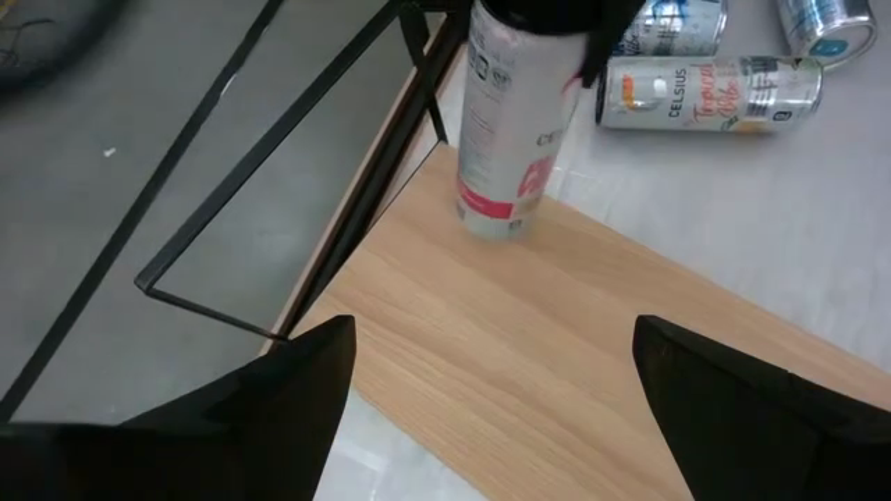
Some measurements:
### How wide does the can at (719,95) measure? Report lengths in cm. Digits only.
5.5

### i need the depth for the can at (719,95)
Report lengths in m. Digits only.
0.342

